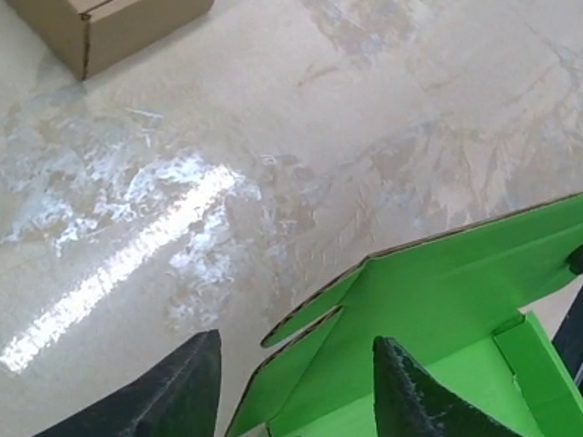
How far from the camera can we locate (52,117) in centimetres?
30.0

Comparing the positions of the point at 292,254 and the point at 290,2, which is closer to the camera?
the point at 292,254

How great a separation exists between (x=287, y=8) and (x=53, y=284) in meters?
0.223

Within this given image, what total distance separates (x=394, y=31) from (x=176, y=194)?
20.2cm

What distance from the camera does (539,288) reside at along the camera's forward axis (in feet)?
0.688

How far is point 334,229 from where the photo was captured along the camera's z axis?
0.338 meters

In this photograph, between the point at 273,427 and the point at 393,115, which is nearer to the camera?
the point at 273,427

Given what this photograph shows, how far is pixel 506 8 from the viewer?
0.460 metres

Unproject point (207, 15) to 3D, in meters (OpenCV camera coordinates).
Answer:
(-0.050, -0.121, 0.353)

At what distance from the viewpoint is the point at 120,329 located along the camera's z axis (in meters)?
0.278

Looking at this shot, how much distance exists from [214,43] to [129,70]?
2.16 inches

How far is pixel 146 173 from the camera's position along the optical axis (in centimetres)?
30.8

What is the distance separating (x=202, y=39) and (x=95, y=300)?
0.541 feet

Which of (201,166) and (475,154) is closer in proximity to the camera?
(201,166)

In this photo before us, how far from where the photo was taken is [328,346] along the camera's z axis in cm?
14.8

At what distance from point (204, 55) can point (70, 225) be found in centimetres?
12.7

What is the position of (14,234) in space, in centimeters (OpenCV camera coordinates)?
(-12.9, 0.8, 27.5)

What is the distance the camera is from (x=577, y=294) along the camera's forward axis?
39.2 cm

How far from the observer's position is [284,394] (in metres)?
0.168

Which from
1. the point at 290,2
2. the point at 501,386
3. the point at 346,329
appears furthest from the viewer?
the point at 290,2

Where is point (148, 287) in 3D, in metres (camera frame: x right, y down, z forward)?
(-0.071, 0.034, 0.289)

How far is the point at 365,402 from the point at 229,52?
0.223 m

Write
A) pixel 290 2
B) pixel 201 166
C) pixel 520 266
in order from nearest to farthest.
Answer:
pixel 520 266
pixel 201 166
pixel 290 2
